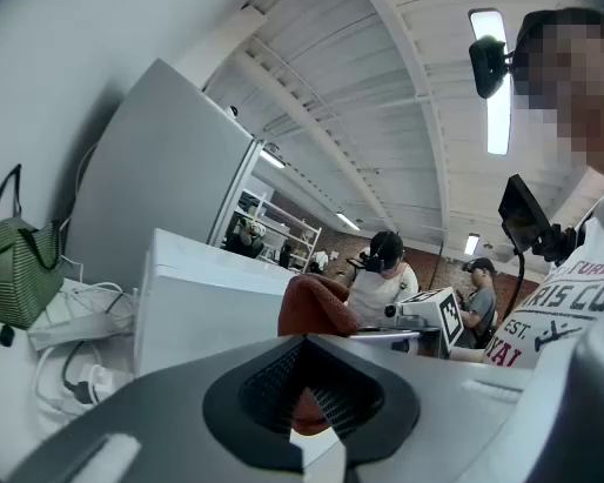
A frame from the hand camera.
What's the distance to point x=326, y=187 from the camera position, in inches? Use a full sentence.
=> The estimated depth of point x=326, y=187 from the camera is 163.6 inches.
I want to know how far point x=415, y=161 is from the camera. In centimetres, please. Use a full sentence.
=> Relative to the camera, point x=415, y=161 sits at a depth of 218.3 centimetres.
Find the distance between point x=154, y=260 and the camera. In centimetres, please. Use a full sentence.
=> Looking through the camera, point x=154, y=260 is about 18.6 centimetres away.
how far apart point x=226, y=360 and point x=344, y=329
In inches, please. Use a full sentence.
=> The real-world distance between point x=226, y=360 and point x=344, y=329 is approximately 4.2 inches.
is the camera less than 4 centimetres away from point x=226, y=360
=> nope
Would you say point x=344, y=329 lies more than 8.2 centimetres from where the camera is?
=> yep
